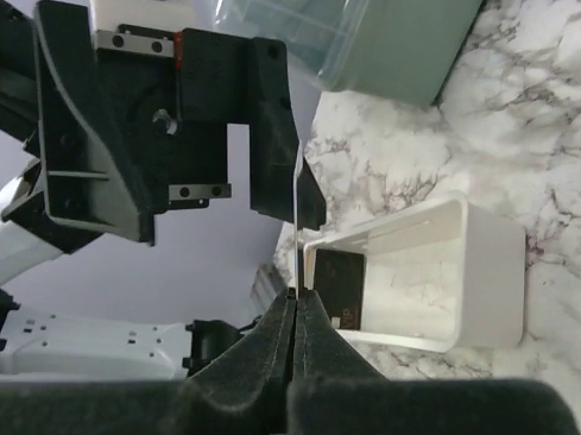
Depth of the point at x=156, y=96 from the viewer? A rough figure will do. About 266 mm.
Depth of the point at x=549, y=43 from the viewer? A rough figure will do. About 319 mm.
Depth of the point at x=180, y=168 from the viewer? A rough figure will do. About 274 mm.
